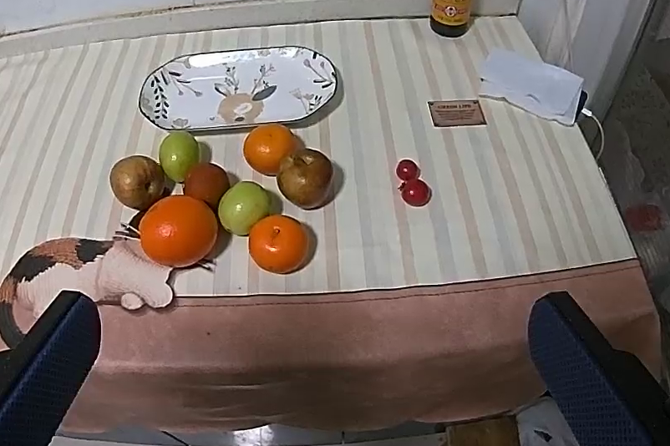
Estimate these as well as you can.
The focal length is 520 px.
**Question:** Measure the oval patterned plate for me, longest side.
**Answer:** 28.0 centimeters

**Question:** For the log: distance between the small card at [449, 113] and the oval patterned plate at [213, 90]?
**Answer:** 33.2 centimeters

**Question:** How far away does the oval patterned plate sit from the point where this was shot?
**Answer:** 72.9 centimeters

